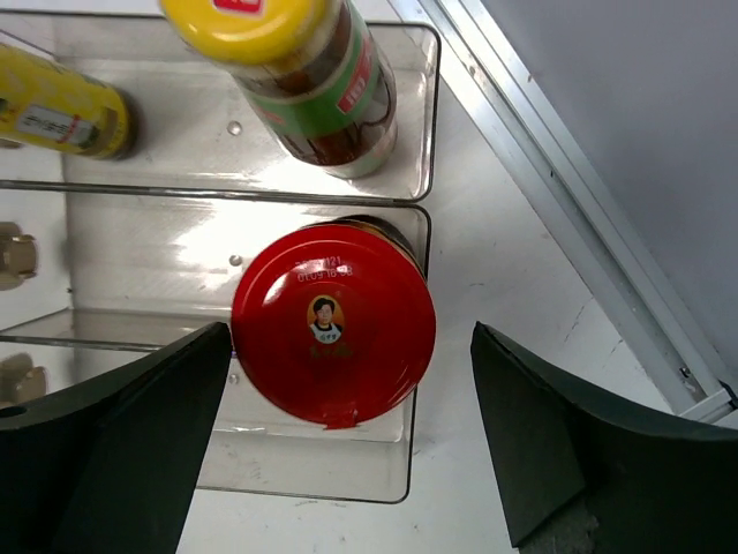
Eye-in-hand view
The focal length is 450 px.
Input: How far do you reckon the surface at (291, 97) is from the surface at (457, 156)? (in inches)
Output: I get 6.7 in.
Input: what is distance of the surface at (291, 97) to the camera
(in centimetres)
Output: Its depth is about 11.2 cm.
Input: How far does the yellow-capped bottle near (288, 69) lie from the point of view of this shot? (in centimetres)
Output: Looks like 9.6 cm.
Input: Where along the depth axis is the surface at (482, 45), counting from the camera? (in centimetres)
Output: Estimated at 27.2 cm.
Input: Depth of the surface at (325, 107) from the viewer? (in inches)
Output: I'd estimate 4.9 in.
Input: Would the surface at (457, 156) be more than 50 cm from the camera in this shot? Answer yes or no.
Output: No
